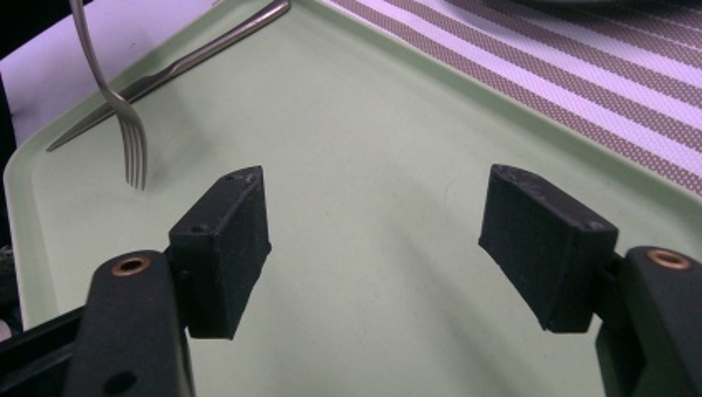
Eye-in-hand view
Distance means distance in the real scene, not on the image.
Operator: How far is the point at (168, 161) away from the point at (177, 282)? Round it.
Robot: Just about 20cm.
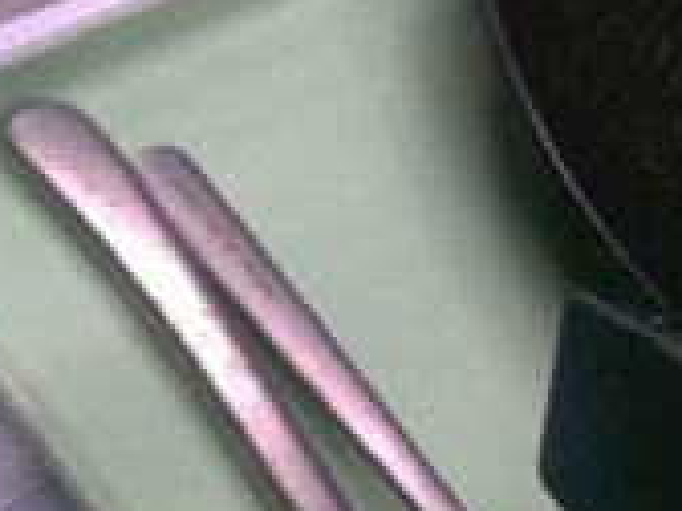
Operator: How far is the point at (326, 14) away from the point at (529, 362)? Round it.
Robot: Just about 9cm.
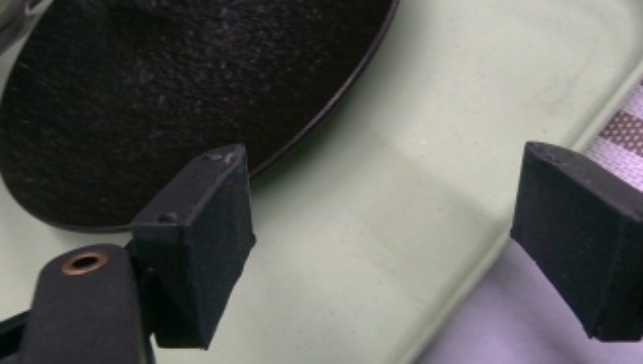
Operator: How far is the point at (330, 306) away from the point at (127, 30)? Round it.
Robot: Just about 19cm.
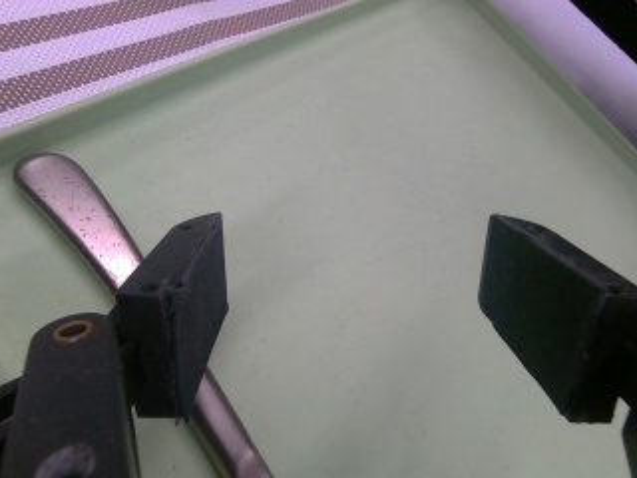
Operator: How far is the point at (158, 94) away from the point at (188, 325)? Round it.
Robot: Just about 11cm.
